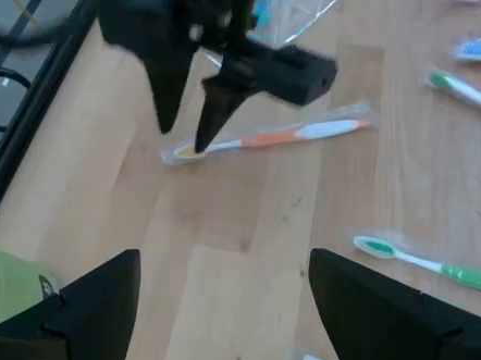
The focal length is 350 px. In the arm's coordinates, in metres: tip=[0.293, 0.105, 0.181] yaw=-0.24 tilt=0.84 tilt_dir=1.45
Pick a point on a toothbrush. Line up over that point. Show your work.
Toothbrush: pixel (471, 277)
Where the gripper would land: (237, 333)
Offset right in the image ≈ 0.176 m
Offset up in the image ≈ 0.034 m
Image right, in the arm's axes = (cos(yaw), sin(yaw)) = (cos(-0.24), sin(-0.24)) = (0.971, -0.238)
Image up, in the arm's axes = (-sin(yaw), cos(yaw)) = (0.238, 0.971)
Move = offset right · image right + offset up · image up = 0.176 · (0.971, -0.238) + 0.034 · (0.238, 0.971) = (0.179, -0.009) m
New position = tip + move = (0.293, 0.105) + (0.179, -0.009) = (0.472, 0.096) m
Distance to move = √(0.179² + (-0.009)²) = 0.179 m
Already lined up (within 0.02 m)? 0.179 ≥ 0.02, so no
